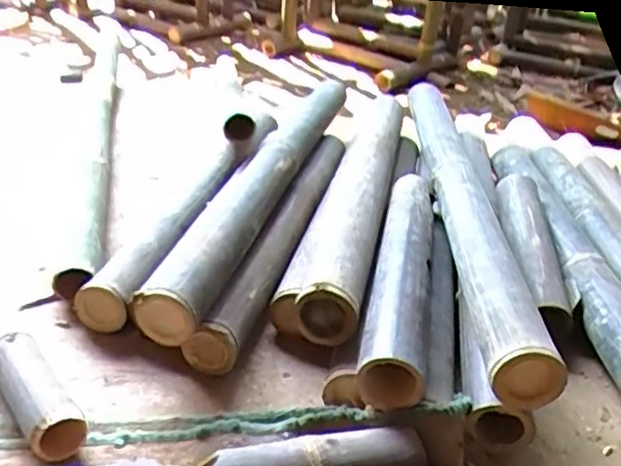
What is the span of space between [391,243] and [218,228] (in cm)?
24.2

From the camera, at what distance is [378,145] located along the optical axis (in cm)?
115.3

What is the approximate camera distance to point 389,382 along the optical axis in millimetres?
714

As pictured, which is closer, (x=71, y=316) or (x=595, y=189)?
(x=71, y=316)

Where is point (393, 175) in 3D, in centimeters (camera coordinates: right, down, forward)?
(14.5, -10.1, 115.2)

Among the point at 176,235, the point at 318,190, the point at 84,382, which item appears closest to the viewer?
the point at 84,382

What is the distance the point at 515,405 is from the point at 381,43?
6.593 feet

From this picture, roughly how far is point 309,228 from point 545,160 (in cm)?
55.6

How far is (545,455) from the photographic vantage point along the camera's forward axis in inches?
30.14

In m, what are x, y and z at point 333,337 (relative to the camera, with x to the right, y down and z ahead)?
(0.029, 0.132, 0.831)

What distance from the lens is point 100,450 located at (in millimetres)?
725

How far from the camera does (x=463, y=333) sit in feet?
2.787

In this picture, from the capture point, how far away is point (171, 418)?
777 millimetres

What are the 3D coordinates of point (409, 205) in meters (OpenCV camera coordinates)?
(0.150, -0.042, 1.000)

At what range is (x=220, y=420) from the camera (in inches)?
29.98

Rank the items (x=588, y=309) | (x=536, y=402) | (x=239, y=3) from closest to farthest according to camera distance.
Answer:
(x=536, y=402) → (x=588, y=309) → (x=239, y=3)

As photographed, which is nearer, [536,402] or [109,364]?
[536,402]

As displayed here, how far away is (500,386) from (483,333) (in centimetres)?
7.6

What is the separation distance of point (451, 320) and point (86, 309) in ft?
1.600

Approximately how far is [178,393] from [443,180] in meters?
0.546

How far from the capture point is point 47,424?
2.230ft

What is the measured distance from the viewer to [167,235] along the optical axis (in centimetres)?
102.6

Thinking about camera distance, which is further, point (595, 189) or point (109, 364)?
point (595, 189)
